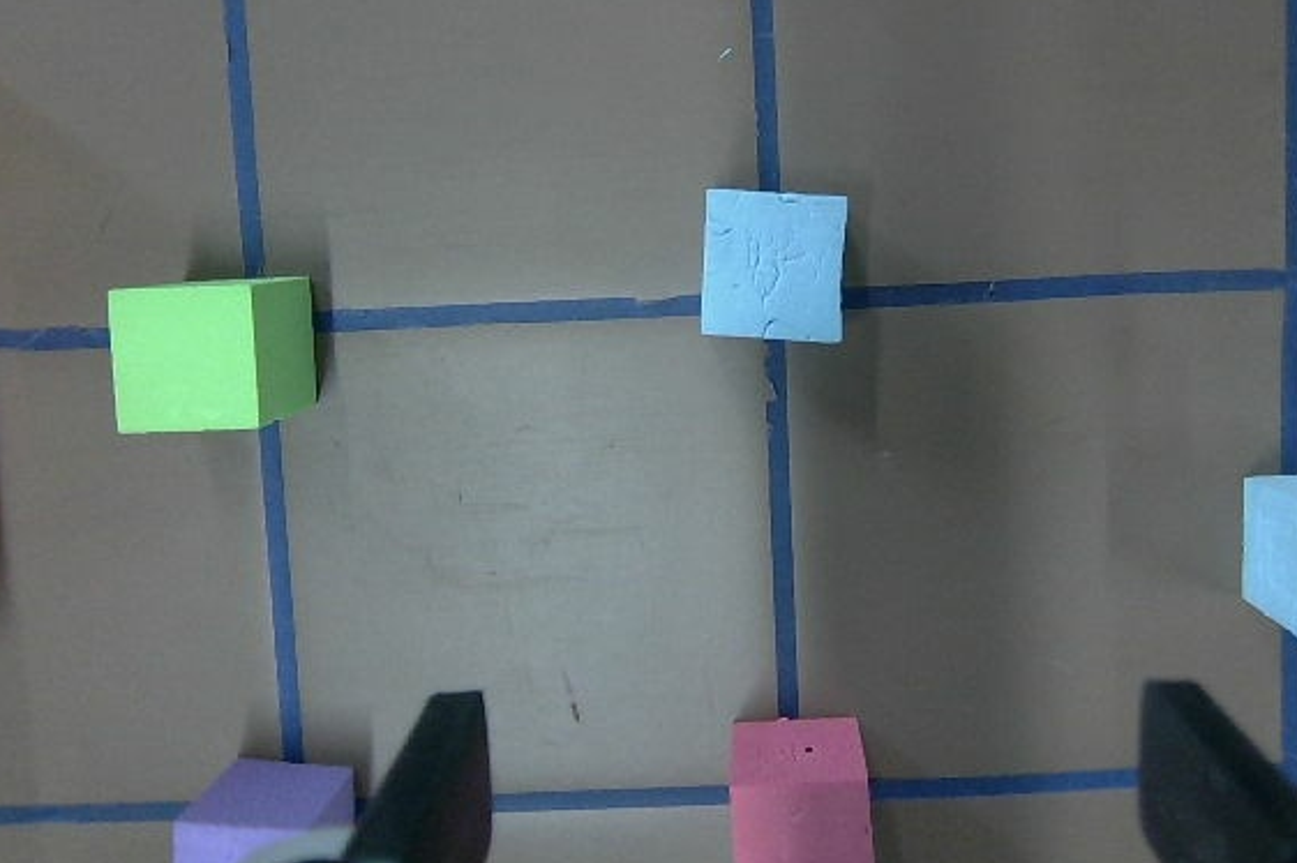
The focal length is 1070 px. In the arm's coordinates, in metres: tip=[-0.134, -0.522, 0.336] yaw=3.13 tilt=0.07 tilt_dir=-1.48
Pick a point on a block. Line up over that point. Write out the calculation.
Block: pixel (206, 354)
Going straight down, the gripper lands at: (762, 418)
Offset right in the picture ≈ -0.234 m
Offset up in the picture ≈ 0.038 m
Picture right, in the arm's axes = (cos(yaw), sin(yaw)) = (cos(3.13), sin(3.13)) = (-1.000, 0.012)
Picture up, in the arm's axes = (-sin(yaw), cos(yaw)) = (-0.012, -1.000)
Move = offset right * picture right + offset up * picture up = -0.234 * (-1.000, 0.012) + 0.038 * (-0.012, -1.000) = (0.234, -0.041) m
Target = tip + move = (-0.134, -0.522) + (0.234, -0.041) = (0.100, -0.563) m
Distance to move = sqrt(0.234^2 + (-0.041)^2) = 0.238 m
Lined up to begin with (within 0.02 m)? 0.238 >= 0.02, so no
